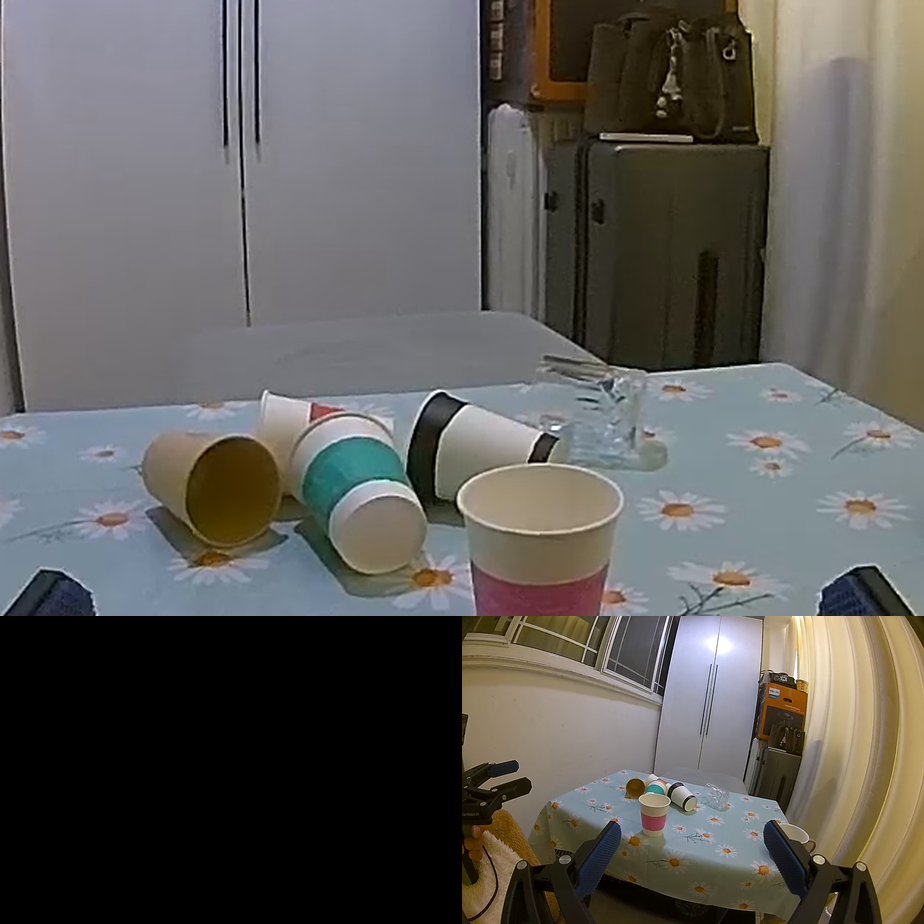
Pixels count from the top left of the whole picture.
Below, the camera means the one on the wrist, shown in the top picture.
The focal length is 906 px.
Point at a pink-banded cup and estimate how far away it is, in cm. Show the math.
Pixel: (537, 594)
Edges: (471, 569), (606, 578)
Apparent span = √((606 − 471)² + (578 − 569)²) = 135 px
True span ≈ 6.0 cm
Depth = focal length × true span ÷ apparent span = 906 × 6.0 ÷ 135 = 40.3 cm
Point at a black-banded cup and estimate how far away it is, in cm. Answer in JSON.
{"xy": [472, 440], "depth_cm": 57.9}
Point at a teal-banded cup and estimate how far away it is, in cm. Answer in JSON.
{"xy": [358, 492], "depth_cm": 50.1}
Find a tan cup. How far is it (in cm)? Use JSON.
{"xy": [211, 486], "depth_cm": 53.5}
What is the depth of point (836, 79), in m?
1.32
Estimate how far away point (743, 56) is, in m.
1.53
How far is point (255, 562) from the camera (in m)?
0.52
